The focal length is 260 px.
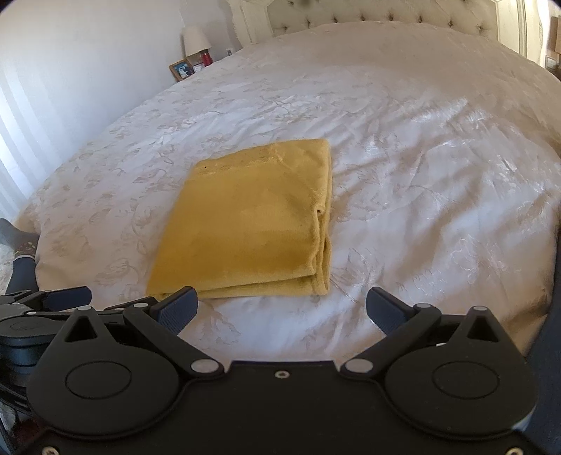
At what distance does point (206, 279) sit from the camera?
0.21 meters

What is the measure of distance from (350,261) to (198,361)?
0.19m

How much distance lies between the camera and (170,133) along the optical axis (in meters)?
0.58

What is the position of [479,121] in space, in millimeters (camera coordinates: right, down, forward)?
(349, -193, 341)

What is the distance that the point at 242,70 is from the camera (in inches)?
35.89

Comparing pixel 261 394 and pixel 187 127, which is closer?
pixel 261 394

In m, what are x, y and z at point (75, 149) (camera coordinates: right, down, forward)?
(-1.249, -0.475, 1.129)

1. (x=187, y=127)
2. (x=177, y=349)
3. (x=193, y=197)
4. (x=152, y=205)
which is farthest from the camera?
(x=187, y=127)

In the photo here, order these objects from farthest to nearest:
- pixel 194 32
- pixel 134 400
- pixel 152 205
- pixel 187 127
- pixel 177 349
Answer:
1. pixel 194 32
2. pixel 187 127
3. pixel 152 205
4. pixel 177 349
5. pixel 134 400

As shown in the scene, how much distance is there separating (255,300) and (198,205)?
0.13 meters

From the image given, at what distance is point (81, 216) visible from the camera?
1.368ft

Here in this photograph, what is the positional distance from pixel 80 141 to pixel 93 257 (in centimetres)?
136.9

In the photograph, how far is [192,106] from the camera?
69.4cm

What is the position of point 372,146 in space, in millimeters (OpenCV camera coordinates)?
(129, -123, 355)

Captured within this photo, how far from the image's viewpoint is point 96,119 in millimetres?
1195

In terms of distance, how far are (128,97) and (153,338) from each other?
184.7 cm

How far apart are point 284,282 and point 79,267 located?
1.110 ft

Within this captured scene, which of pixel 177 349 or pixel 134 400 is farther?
pixel 177 349

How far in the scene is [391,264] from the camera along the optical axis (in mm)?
219

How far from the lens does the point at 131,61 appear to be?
1.25 meters

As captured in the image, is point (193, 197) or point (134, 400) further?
point (193, 197)

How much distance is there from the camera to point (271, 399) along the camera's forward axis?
0.05 meters

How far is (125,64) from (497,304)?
6.507 ft
